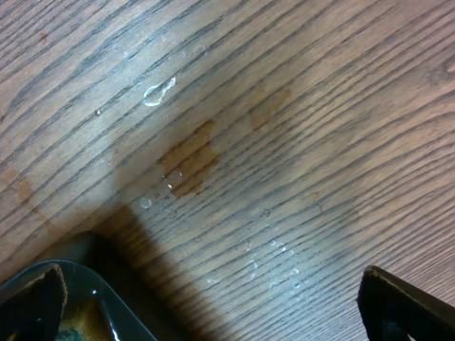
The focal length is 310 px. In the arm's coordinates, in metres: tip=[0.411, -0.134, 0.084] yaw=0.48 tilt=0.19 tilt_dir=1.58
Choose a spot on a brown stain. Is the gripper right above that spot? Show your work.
Brown stain: at (190, 162)
Where the gripper would land: (198, 190)
Gap right in the picture ≈ -0.005 m
Gap up in the picture ≈ 0.017 m
Picture right, in the arm's axes = (cos(yaw), sin(yaw)) = (cos(0.48), sin(0.48)) = (0.887, 0.462)
Picture up, in the arm's axes = (-sin(yaw), cos(yaw)) = (-0.462, 0.887)
Move = gap right × picture right + gap up × picture up = -0.005 × (0.887, 0.462) + 0.017 × (-0.462, 0.887) = (-0.012, 0.013) m
Goal = tip + move = (0.411, -0.134) + (-0.012, 0.013) = (0.399, -0.121) m
Distance to move = √((-0.012)² + 0.013²) = 0.018 m
Lined up (within 0.02 m)? 0.018 < 0.02, so yes
